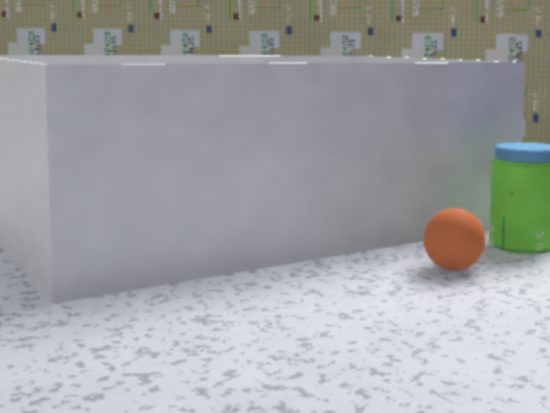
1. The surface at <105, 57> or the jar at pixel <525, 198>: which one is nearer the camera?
The jar at pixel <525, 198>.
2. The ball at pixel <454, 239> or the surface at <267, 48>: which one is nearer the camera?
The ball at pixel <454, 239>.
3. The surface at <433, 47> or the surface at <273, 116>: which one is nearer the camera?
The surface at <273, 116>.
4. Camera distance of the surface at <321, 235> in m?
0.917 m.
